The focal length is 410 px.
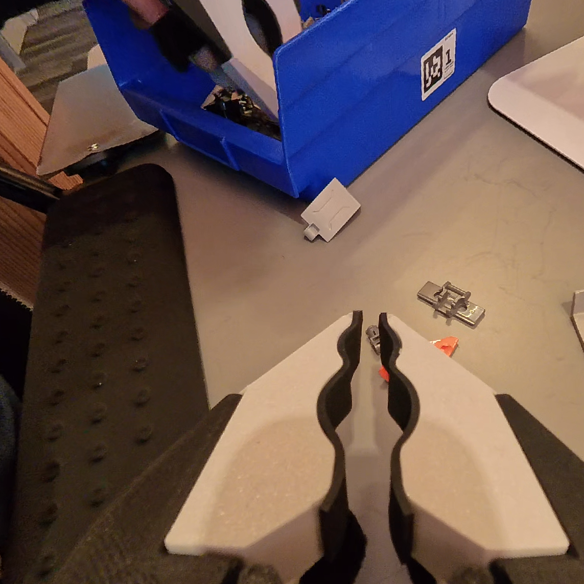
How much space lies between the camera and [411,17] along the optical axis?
0.270 m

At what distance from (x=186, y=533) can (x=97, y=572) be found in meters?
0.012

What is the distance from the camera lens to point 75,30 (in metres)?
3.940

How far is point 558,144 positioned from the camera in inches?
10.42

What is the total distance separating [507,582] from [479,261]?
0.209 meters

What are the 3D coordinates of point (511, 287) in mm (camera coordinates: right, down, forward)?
(123, -2, 213)

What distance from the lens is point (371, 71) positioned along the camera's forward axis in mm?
270

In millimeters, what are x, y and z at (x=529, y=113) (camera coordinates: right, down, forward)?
(174, -126, 293)

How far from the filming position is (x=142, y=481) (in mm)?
76

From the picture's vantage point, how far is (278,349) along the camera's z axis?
0.789 feet

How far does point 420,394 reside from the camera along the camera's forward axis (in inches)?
3.48

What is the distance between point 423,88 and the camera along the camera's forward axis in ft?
1.028

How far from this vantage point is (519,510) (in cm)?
5.8

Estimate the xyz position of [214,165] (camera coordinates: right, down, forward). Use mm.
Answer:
(-57, -99, 380)
